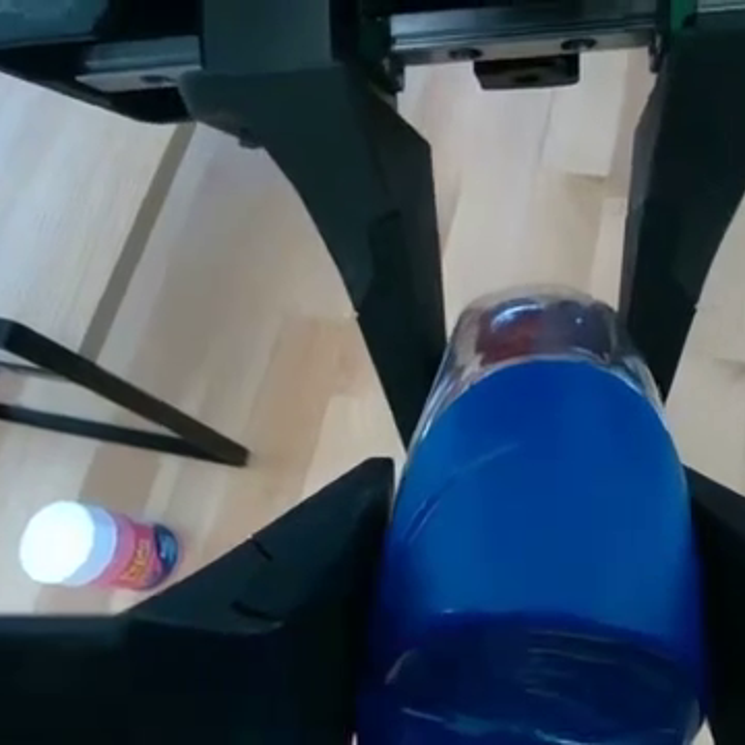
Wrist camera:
Suppose the white cap at <67, 547> is moved to where the blue-labelled bottle at <534, 648> now sits. Which way does it go in the image, left or right?
Right.
With pixel x growing to the right, is the x of the blue-labelled bottle at <534, 648> minus the x of the white cap at <67, 547> positive or negative?
Positive.
If a depth cutoff kept only the closer of the blue-labelled bottle at <534, 648> and the white cap at <67, 547>, would the blue-labelled bottle at <534, 648> be kept?
Yes.
